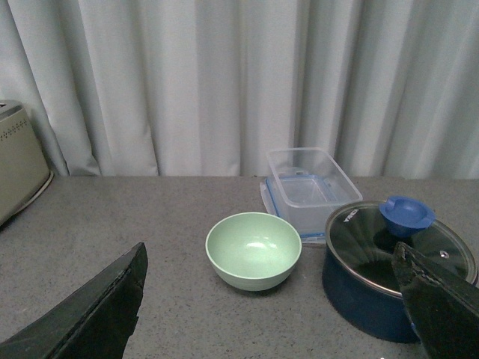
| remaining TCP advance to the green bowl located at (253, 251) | 10.9 inches |
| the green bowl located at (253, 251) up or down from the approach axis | down |
